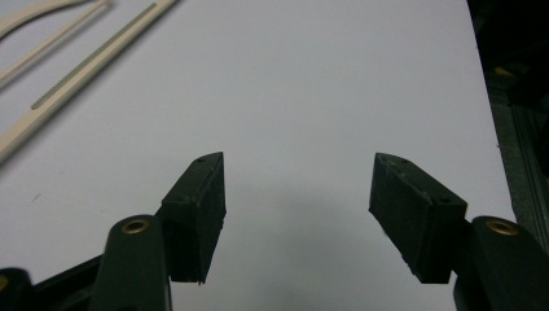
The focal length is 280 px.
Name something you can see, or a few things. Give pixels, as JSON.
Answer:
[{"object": "hanger", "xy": [79, 75]}]

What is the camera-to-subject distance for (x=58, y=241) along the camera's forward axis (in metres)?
0.15

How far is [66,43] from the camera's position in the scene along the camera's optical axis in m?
0.26

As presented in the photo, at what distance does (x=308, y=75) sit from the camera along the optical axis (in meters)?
0.24

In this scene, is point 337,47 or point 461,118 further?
point 337,47

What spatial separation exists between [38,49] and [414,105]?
327mm

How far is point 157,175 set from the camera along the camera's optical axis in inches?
7.03

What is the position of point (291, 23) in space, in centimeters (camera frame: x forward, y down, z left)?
(28.7, -13.4, -1.8)

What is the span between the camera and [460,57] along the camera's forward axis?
26.6cm

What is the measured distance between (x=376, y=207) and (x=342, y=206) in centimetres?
7.7

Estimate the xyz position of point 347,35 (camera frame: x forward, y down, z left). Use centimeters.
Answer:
(27.8, -11.9, -7.3)

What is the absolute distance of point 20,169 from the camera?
0.581ft

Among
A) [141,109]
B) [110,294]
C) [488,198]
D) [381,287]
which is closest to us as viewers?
[110,294]

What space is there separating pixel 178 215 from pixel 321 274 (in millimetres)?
105

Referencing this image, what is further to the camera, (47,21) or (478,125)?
(47,21)

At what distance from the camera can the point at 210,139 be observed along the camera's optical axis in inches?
7.76

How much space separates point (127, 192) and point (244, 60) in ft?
0.48

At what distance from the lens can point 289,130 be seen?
205 mm
